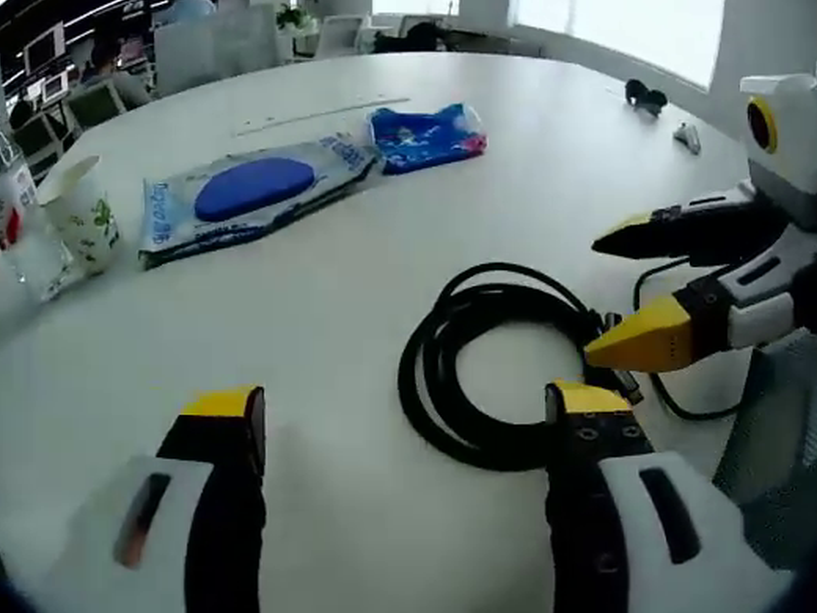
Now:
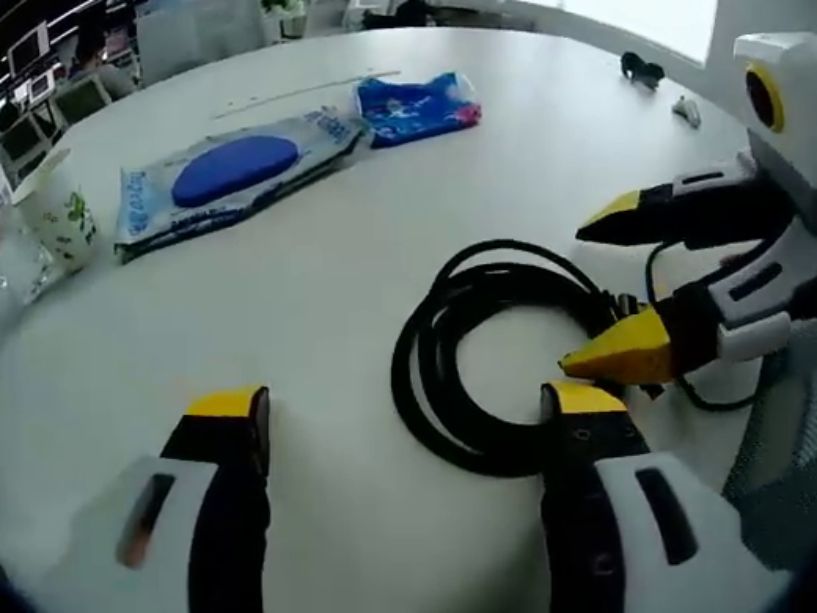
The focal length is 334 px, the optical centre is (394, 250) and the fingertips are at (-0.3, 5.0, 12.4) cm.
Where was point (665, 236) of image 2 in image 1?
[671, 251]
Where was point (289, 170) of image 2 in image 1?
[306, 192]
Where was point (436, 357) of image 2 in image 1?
[438, 365]
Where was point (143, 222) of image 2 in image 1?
[167, 232]
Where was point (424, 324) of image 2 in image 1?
[429, 336]
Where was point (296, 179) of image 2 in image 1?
[312, 201]
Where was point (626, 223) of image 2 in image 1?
[636, 238]
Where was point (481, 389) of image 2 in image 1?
[480, 393]
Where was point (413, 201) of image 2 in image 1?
[421, 226]
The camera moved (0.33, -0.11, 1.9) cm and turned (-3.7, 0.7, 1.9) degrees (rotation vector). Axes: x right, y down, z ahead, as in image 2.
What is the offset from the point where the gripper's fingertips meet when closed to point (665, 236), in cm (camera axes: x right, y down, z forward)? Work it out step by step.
Match in image 1: (671, 251)
Lens distortion: too large to triangulate
Estimated depth ≈ 14.3 cm
Right of the camera ≈ 15.4 cm
Down from the camera ≈ -0.8 cm
Offset = (right, down, depth) − fingertips = (15.4, -0.8, 14.3) − (-0.3, 5.0, 12.4) = (15.7, -5.8, 1.9) cm
Between the fingers? no
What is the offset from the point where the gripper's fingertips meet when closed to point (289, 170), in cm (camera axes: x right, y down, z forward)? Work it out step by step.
Match in image 1: (306, 192)
Lens distortion: too large to triangulate
Estimated depth ≈ 23.8 cm
Right of the camera ≈ -7.9 cm
Down from the camera ≈ -6.0 cm
Offset = (right, down, depth) − fingertips = (-7.9, -6.0, 23.8) − (-0.3, 5.0, 12.4) = (-7.6, -11.0, 11.4) cm
Between the fingers? no
